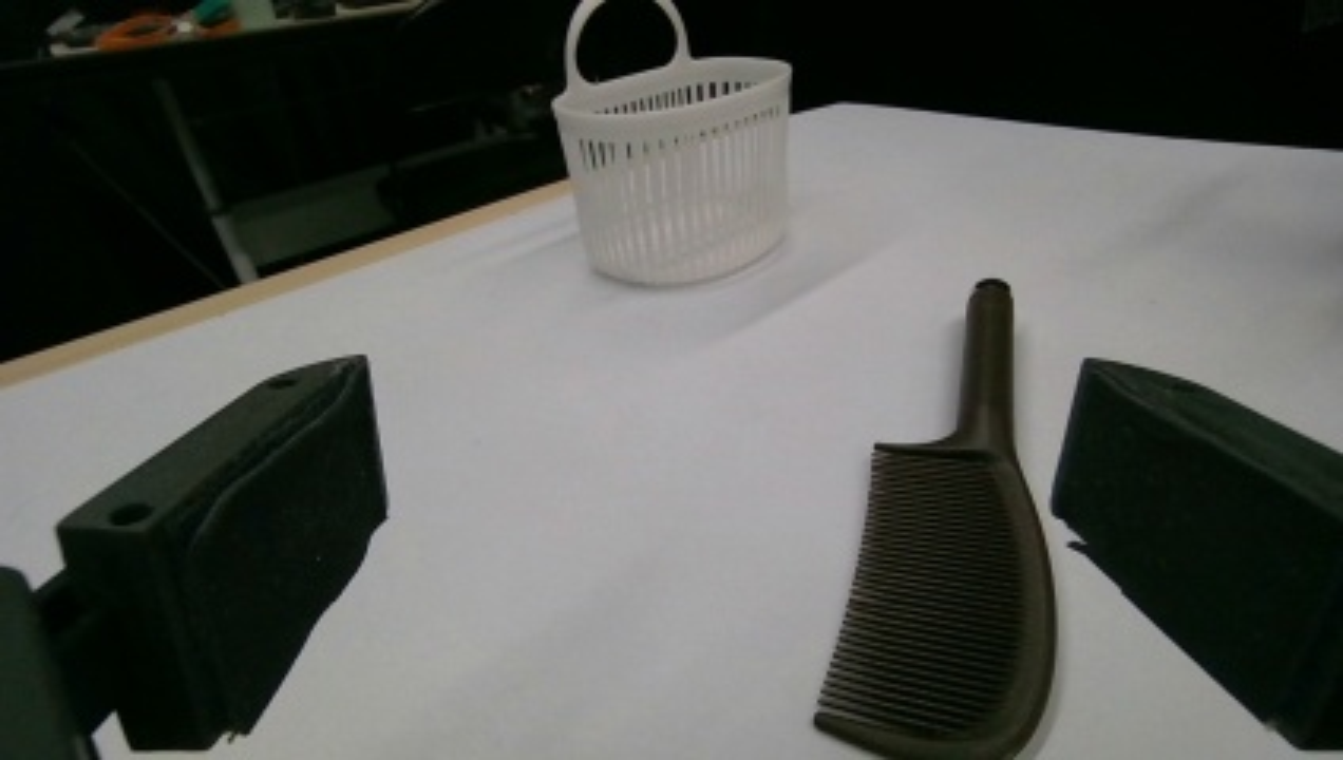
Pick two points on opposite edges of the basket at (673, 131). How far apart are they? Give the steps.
True size ≈ 11.7 cm
Edges: (561, 139), (782, 145)
Size in pixels = √((782 − 561)² + (145 − 139)²) = 221 px
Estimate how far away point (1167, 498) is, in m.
0.07
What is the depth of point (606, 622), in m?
0.20
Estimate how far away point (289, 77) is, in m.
1.69
